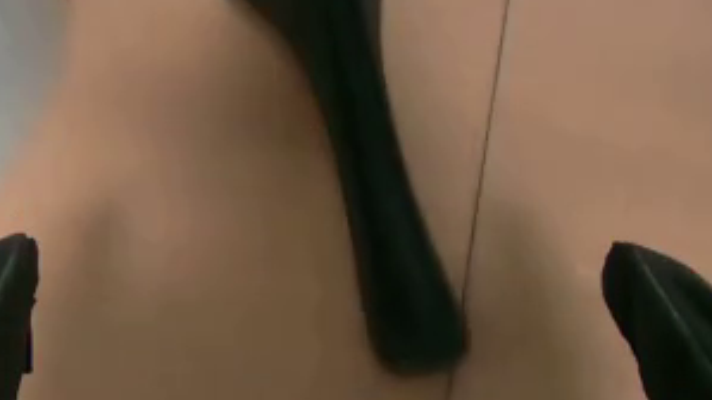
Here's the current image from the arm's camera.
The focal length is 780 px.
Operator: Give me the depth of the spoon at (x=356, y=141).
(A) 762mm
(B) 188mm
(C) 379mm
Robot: B
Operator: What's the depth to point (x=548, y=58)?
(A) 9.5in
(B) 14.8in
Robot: A
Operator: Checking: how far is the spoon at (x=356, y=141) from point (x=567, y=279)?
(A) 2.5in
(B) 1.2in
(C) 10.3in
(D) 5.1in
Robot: A
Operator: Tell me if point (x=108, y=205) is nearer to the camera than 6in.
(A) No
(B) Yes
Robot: A
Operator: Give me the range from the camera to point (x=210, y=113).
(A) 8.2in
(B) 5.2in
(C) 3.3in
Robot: A
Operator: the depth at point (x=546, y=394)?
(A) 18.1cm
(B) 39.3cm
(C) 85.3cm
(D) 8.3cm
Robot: A
